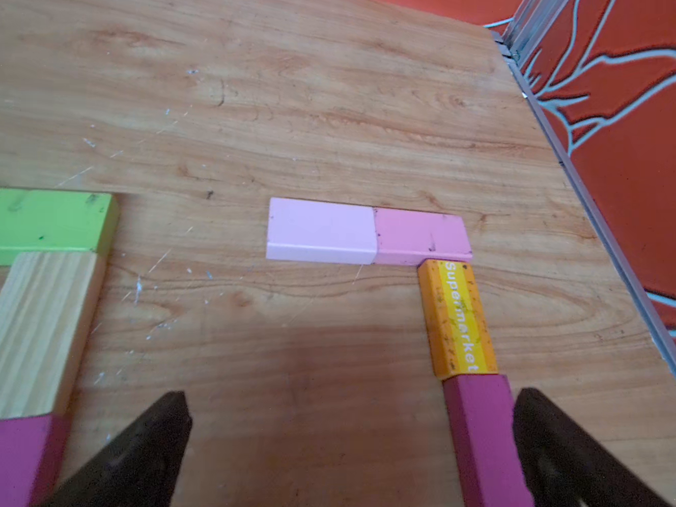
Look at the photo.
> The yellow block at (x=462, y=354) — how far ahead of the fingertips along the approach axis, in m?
About 0.061 meters
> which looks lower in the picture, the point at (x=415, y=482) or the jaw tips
The point at (x=415, y=482)
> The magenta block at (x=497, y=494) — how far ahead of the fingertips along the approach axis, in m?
About 0.016 meters
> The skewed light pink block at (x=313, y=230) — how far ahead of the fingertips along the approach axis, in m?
About 0.101 meters
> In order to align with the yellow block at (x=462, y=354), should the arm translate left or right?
Right
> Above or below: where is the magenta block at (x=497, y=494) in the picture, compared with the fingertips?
Below
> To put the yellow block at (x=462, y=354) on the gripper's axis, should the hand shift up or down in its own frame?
Down
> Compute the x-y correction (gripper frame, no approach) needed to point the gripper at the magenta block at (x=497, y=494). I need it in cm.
Right by 5.8 centimeters, down by 6.9 centimeters
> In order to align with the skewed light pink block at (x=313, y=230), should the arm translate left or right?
Left
